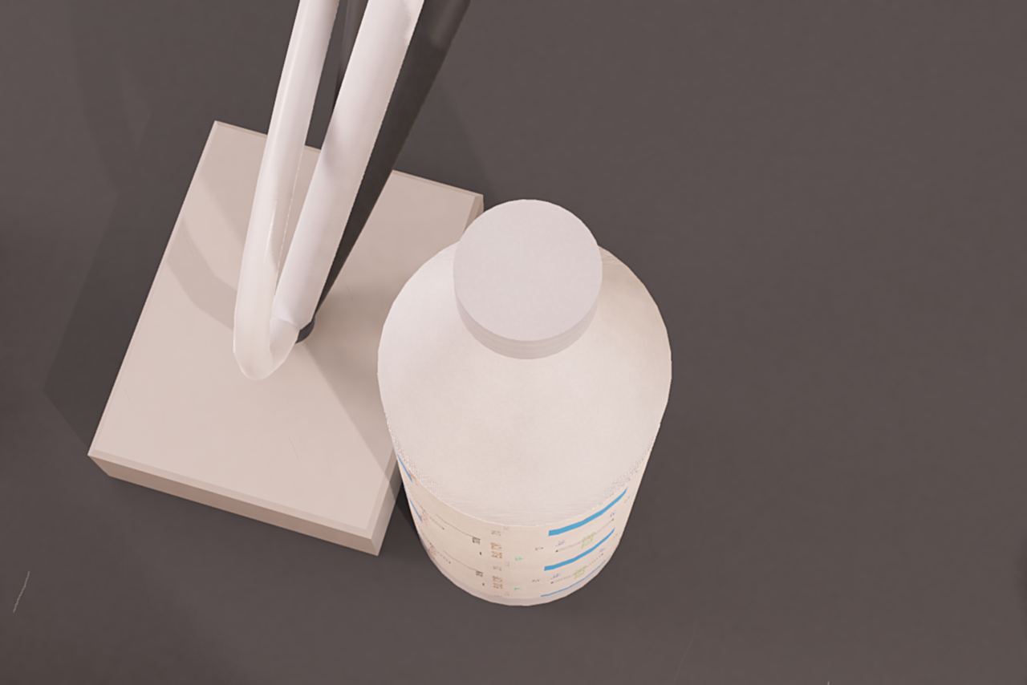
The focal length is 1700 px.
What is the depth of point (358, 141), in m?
0.459
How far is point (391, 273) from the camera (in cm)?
53.9
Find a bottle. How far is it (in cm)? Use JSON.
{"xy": [523, 402], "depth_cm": 36.8}
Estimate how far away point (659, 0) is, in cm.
60.5
